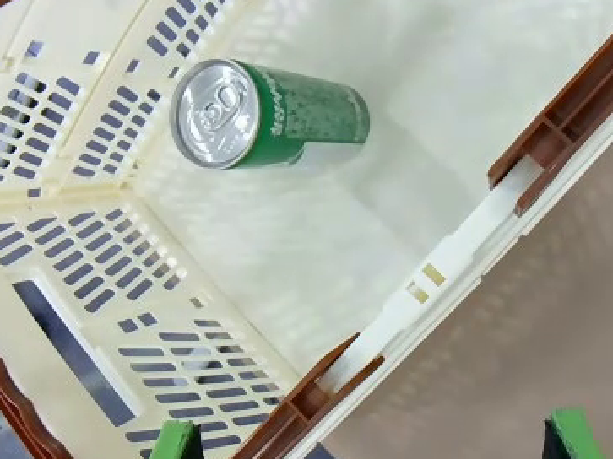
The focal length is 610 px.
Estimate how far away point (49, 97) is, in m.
0.314
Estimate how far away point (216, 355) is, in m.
0.383
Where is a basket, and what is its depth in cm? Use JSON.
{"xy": [124, 289], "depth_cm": 36.8}
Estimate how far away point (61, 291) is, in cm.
32.7
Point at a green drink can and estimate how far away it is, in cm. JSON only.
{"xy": [238, 115], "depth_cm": 26.5}
